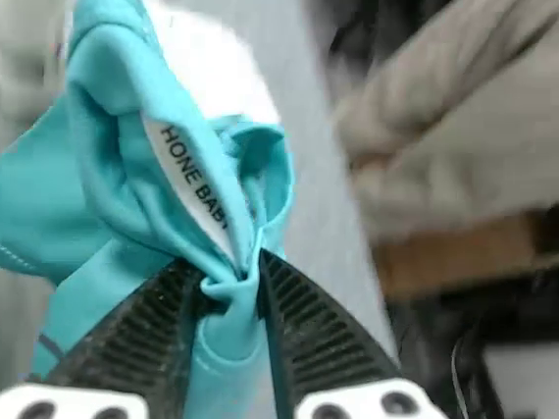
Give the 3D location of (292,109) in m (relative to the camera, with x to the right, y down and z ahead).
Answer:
(0.016, -0.120, 0.531)

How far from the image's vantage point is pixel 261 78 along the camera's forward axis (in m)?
0.507

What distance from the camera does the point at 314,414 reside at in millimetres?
76

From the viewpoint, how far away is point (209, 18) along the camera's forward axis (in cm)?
49.4

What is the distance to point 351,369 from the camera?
3.45 inches

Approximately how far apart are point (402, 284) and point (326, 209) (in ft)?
2.068

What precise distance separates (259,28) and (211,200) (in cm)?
47.0

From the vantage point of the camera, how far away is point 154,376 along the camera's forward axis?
3.36 inches

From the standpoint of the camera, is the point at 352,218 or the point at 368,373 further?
the point at 352,218

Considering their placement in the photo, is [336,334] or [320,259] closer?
[336,334]

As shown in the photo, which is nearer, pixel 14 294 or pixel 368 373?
pixel 368 373

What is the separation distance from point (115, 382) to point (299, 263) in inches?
15.32

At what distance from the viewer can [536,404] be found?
1.252 meters

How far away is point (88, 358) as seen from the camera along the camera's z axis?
3.42 inches

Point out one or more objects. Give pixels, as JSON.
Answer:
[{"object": "teal shirt", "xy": [103, 171]}]

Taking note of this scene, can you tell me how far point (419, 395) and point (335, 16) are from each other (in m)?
1.922

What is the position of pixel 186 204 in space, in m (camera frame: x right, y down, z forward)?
(-0.025, -0.001, 0.120)

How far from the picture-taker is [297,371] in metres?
0.088
